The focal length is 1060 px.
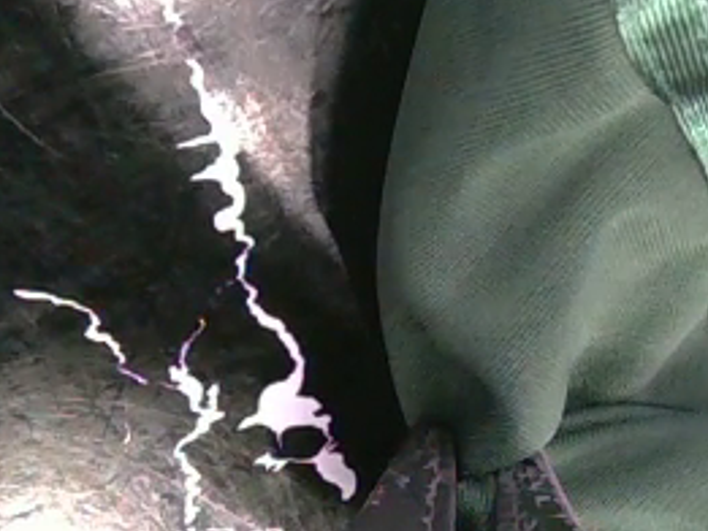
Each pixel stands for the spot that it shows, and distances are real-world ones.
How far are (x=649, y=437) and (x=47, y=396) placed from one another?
8.7 cm

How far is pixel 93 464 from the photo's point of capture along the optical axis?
0.129m

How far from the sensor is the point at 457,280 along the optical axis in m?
0.126

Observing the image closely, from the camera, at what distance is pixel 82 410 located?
125 millimetres

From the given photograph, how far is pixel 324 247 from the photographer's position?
5.06 inches

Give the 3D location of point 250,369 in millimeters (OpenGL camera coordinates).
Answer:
(-12, -13, -133)

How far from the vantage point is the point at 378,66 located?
119 mm

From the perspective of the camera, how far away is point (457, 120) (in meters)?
0.118

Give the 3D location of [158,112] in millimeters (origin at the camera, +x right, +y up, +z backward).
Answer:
(-19, 15, -111)

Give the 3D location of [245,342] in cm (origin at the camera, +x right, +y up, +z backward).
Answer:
(-1.3, -0.9, -13.0)

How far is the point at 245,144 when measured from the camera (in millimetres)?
117

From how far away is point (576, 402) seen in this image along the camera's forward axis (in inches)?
6.10

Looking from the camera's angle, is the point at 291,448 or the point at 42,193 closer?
the point at 42,193

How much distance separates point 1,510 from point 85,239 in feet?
0.117

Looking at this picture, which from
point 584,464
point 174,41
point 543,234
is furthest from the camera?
point 584,464

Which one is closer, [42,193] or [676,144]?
[42,193]

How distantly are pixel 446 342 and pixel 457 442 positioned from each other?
15 millimetres

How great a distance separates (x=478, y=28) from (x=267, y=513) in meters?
0.072

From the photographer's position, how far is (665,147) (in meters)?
0.130

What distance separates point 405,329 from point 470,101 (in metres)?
0.030

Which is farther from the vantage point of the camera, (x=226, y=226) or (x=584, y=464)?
(x=584, y=464)

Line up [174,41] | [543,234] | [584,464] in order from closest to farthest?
[174,41] → [543,234] → [584,464]

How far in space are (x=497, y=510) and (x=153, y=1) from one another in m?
0.065
